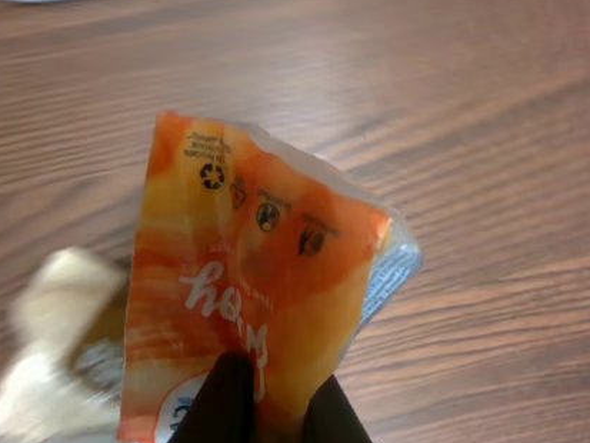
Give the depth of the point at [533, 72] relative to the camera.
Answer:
12.2 in
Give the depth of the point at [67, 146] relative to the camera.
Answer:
10.8 in
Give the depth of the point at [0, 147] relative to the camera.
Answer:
10.6 in
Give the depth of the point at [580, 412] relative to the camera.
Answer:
12.9 in
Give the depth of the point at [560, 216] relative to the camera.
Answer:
12.5 in
